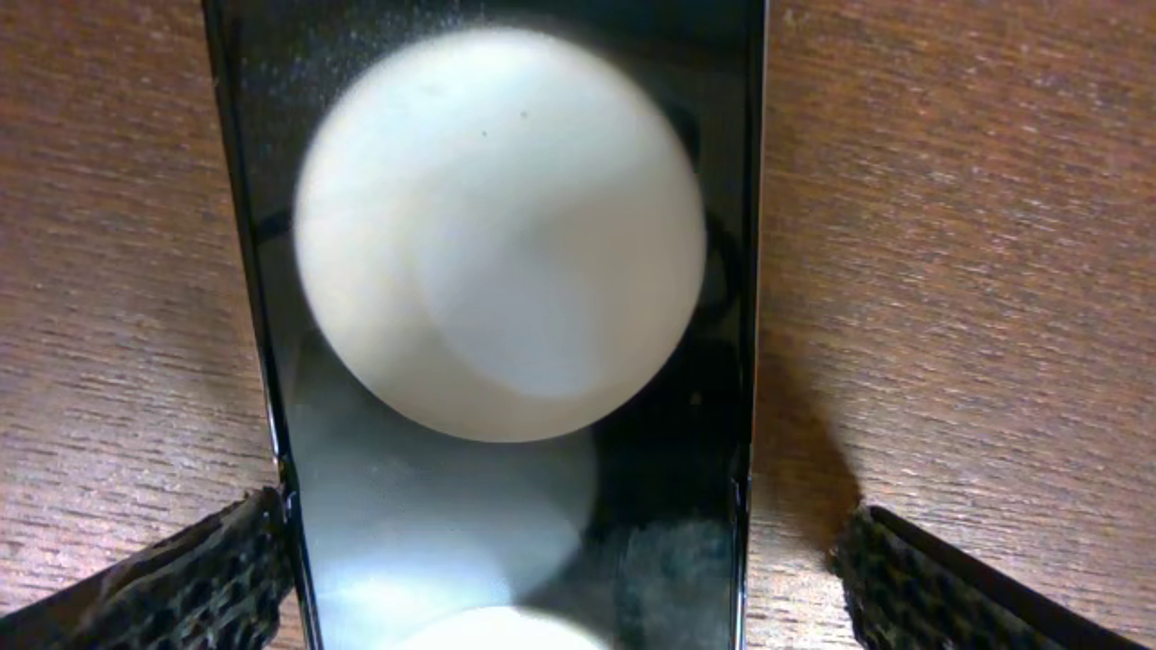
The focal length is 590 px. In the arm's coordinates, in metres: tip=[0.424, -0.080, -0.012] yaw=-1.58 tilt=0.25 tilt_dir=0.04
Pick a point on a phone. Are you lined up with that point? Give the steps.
Phone: at (580, 526)
Spot straight below the gripper: (572, 533)
Gap right in the image: about 0.002 m
Gap up in the image: about 0.004 m
Image right, in the arm's axes = (cos(yaw), sin(yaw)) = (cos(-1.58), sin(-1.58)) = (-0.009, -1.000)
Image up, in the arm's axes = (-sin(yaw), cos(yaw)) = (1.000, -0.009)
Move = gap right * image right + gap up * image up = 0.002 * (-0.009, -1.000) + 0.004 * (1.000, -0.009) = (0.004, -0.002) m
Target = tip + move = (0.424, -0.080) + (0.004, -0.002) = (0.428, -0.082) m
Length of the move = sqrt(0.004^2 + (-0.002)^2) = 0.004 m
Lined up (within 0.02 m)? 0.004 < 0.02, so yes
